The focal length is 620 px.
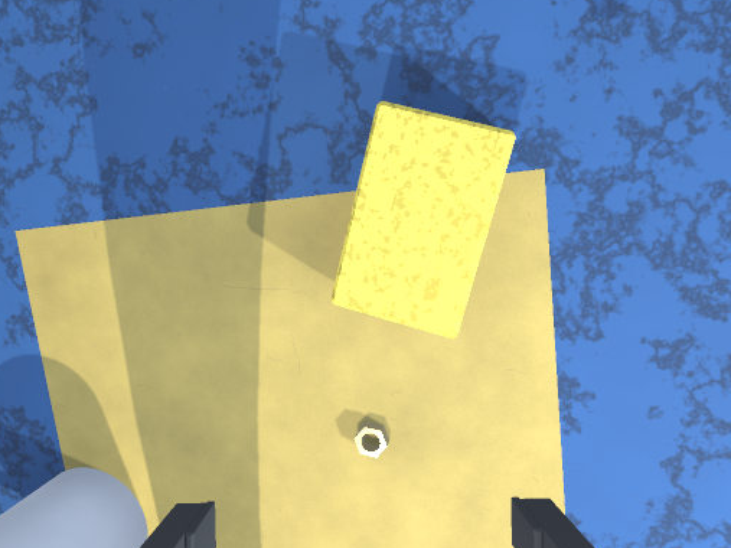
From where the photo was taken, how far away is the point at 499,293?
12.42 inches

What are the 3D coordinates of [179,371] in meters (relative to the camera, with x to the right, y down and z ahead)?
(-0.110, 0.057, 0.358)

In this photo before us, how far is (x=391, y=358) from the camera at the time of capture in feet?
1.089

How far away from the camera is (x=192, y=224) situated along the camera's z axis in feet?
1.123

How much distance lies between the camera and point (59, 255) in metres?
0.362

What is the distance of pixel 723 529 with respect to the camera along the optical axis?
31.3 cm

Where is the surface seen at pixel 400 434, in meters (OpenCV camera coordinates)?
(0.019, 0.089, 0.338)

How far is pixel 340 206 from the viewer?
32.4 cm

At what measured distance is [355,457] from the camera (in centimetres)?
34.5

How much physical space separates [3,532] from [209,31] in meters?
0.282

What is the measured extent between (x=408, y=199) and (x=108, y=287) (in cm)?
19.2

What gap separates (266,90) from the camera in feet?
1.059
